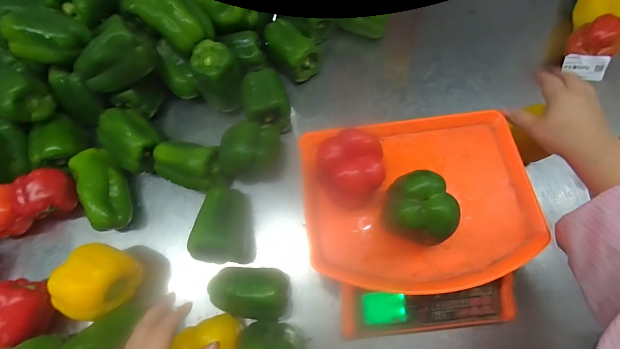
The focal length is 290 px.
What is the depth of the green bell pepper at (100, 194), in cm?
48.7
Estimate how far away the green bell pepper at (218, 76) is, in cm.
51.6
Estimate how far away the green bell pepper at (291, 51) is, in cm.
57.3
